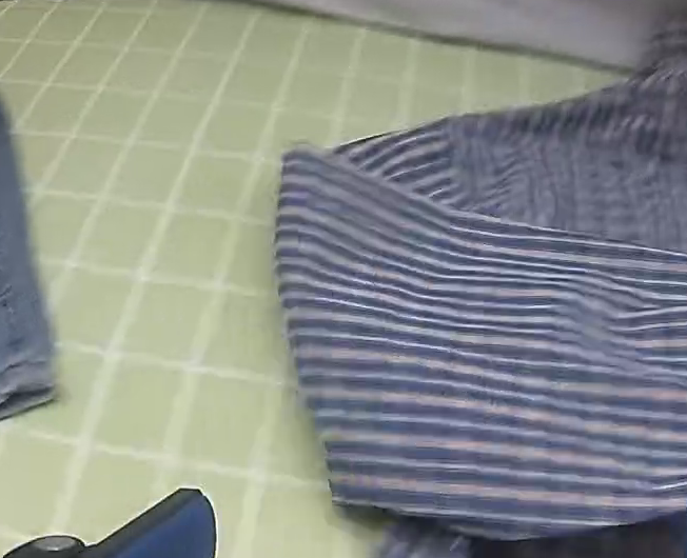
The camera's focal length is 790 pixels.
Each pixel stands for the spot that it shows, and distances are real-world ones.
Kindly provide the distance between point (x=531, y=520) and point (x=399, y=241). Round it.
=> 0.15 metres
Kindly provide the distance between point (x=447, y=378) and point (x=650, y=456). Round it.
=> 0.09 metres
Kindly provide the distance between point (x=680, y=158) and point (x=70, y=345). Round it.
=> 0.36 metres
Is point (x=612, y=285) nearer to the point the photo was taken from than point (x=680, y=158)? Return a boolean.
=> True
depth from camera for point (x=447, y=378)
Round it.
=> 0.31 metres
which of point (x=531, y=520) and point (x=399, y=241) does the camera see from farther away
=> Point (x=399, y=241)
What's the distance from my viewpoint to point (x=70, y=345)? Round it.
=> 0.35 metres
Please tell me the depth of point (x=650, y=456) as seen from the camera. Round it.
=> 0.28 metres
